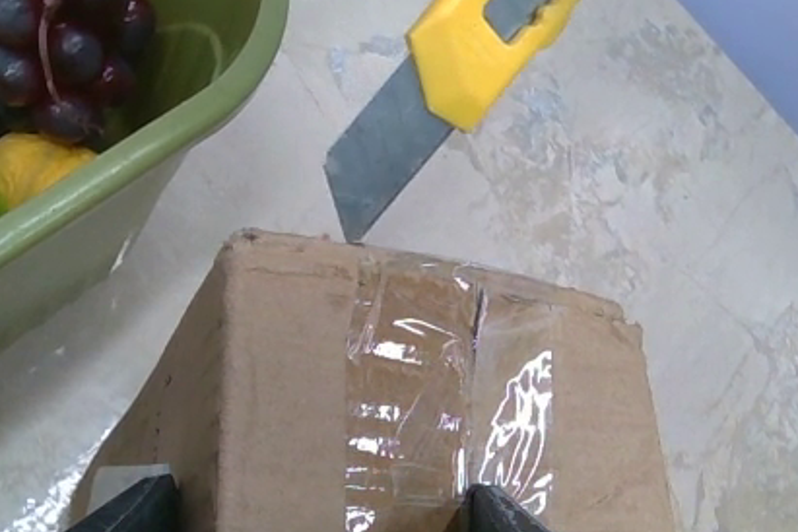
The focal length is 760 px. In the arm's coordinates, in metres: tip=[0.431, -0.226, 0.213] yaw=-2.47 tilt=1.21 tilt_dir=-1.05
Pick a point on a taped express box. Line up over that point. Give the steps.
Taped express box: at (367, 484)
Spot straight below the gripper: (320, 498)
Offset right in the image ≈ 0.001 m
Offset up in the image ≈ 0.000 m
Image right, in the arm's axes = (cos(yaw), sin(yaw)) = (cos(-2.47), sin(-2.47)) = (-0.783, -0.622)
Image up, in the arm's axes = (-sin(yaw), cos(yaw)) = (0.622, -0.783)
Move = offset right × image right + offset up × image up = 0.001 × (-0.783, -0.622) + 0.000 × (0.622, -0.783) = (-0.001, -0.001) m
Target = tip + move = (0.431, -0.226) + (-0.001, -0.001) = (0.430, -0.227) m
Distance to move = √((-0.001)² + (-0.001)²) = 0.001 m
Lined up to begin with (within 0.02 m)? 0.001 < 0.02, so yes
